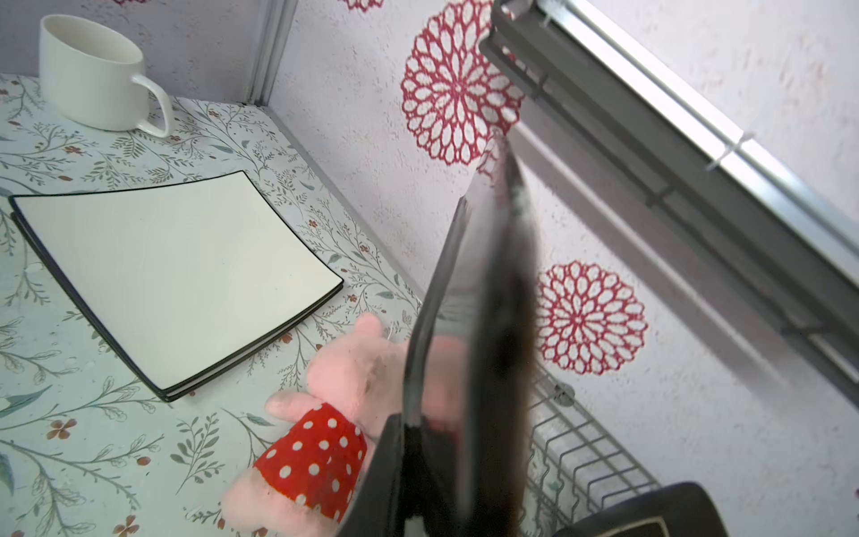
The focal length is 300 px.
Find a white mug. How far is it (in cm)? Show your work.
Location: (96, 84)
Opposite edges: (100, 128), (112, 30)
Size in the image = sqrt((112 - 100)**2 + (128 - 30)**2) = 99 px
True size ~ 11.6 cm
Distance = focal length * true size / size in the image = 300 * 11.6 / 99 = 35.2 cm
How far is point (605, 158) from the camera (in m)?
0.30
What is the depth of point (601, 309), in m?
0.44
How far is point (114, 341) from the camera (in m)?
0.24
